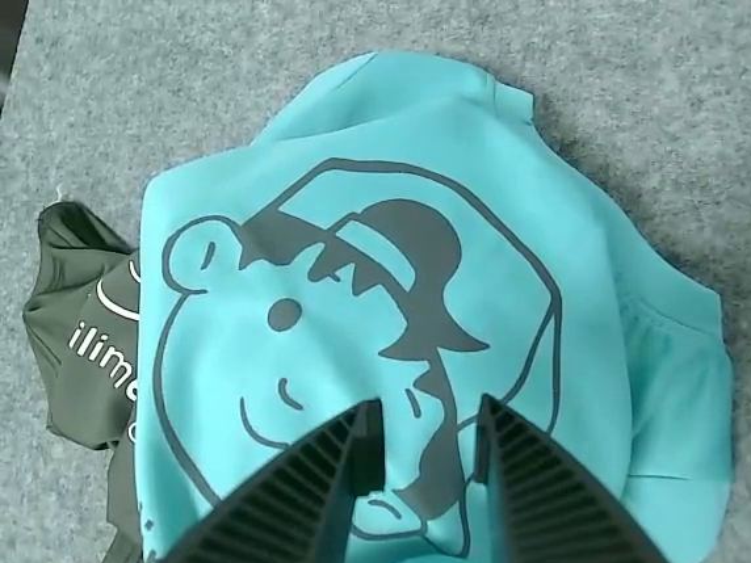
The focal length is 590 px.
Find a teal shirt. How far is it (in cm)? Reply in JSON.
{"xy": [398, 248], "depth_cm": 18.9}
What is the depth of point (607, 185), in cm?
26.6
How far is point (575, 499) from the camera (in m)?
0.097
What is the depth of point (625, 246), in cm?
22.1
